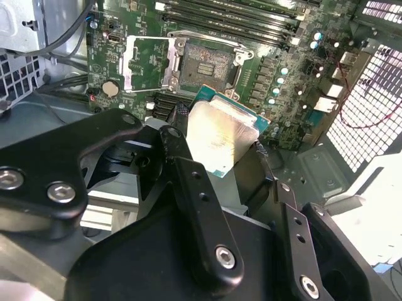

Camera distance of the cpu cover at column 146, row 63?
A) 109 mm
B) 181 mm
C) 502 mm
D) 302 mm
D
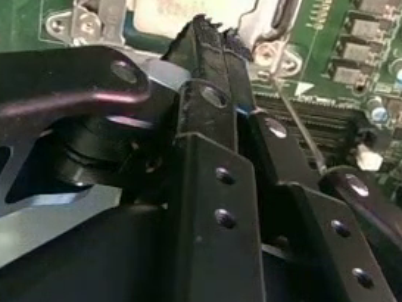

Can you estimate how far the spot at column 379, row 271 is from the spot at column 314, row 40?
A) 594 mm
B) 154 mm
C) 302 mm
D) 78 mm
B
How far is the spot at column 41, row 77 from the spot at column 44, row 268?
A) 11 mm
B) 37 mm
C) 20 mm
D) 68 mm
B
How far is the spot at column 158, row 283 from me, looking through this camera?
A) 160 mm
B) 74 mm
B
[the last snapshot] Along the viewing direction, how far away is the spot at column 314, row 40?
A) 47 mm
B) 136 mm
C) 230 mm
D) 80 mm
C
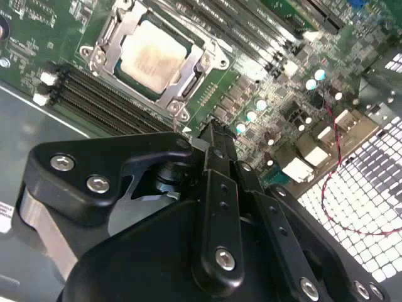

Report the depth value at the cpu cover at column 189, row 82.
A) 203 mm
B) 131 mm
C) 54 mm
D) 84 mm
A
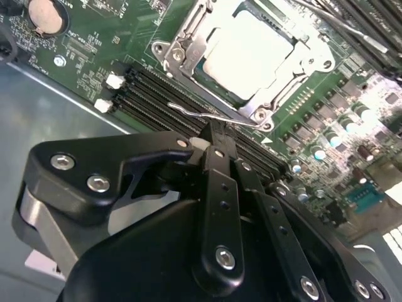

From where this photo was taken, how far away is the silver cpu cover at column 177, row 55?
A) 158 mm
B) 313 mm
A
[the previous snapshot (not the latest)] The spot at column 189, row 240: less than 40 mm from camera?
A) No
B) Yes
A
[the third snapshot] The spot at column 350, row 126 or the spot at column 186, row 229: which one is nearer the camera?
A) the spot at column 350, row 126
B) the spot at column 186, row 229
B
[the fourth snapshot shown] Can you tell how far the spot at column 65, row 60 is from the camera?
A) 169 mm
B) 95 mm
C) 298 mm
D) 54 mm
A
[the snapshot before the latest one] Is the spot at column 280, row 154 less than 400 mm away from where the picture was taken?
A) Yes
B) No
A
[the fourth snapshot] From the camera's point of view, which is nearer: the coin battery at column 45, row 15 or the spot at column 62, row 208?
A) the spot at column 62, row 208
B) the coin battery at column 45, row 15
A
